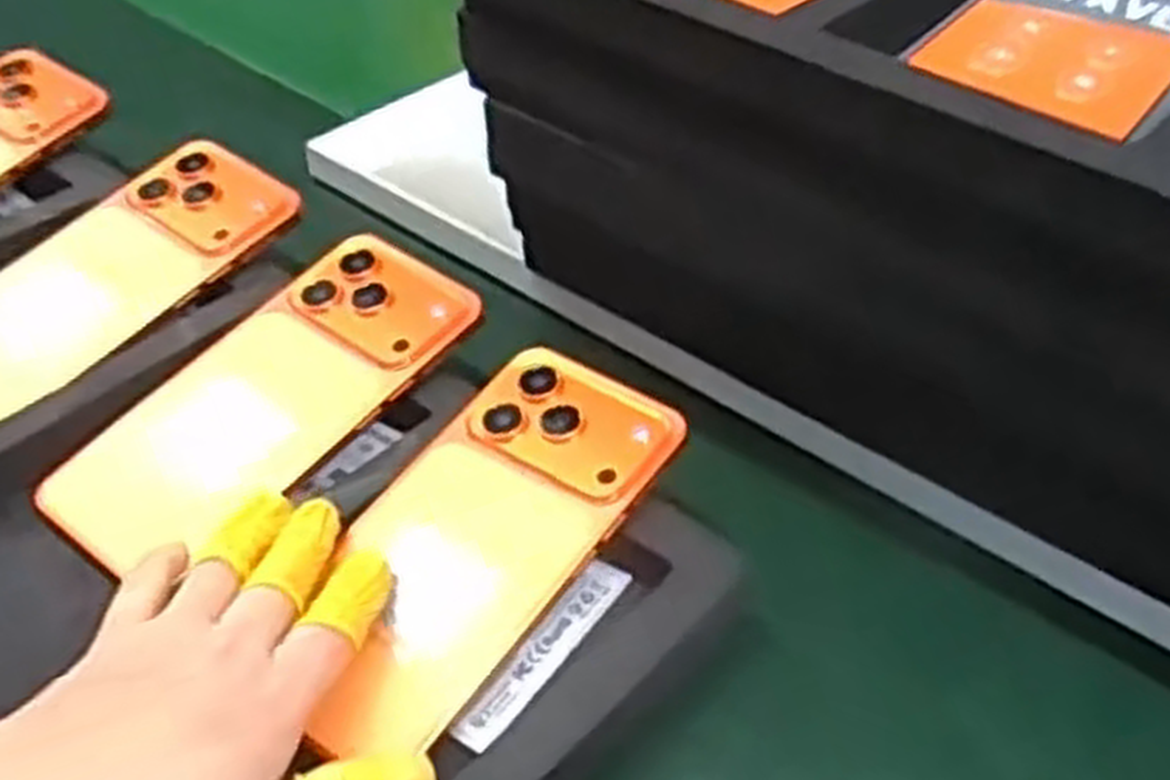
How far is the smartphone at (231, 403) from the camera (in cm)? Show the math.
Edges: (84, 550), (437, 270)
Real size parallel to the image plane ≈ 16.9 cm
Apparent size = √((437 − 84)² + (550 − 270)²) = 451 px
Focal length ≈ 1210 px
Depth = focal length × real size / apparent size = 1210 × 16.9 / 451 = 45.3 cm
